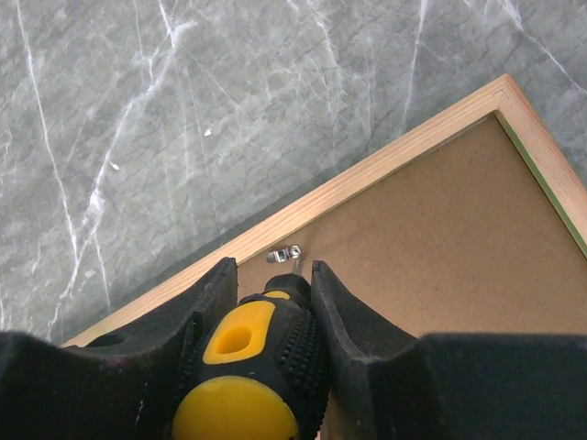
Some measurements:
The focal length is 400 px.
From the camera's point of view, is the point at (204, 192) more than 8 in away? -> yes
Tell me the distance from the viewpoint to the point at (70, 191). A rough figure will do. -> 30 cm
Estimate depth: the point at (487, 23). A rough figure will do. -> 25 cm
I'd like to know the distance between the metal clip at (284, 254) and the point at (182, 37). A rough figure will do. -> 17 cm
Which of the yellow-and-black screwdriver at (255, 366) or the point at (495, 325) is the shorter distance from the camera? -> the yellow-and-black screwdriver at (255, 366)
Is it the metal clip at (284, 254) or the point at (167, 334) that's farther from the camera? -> the metal clip at (284, 254)
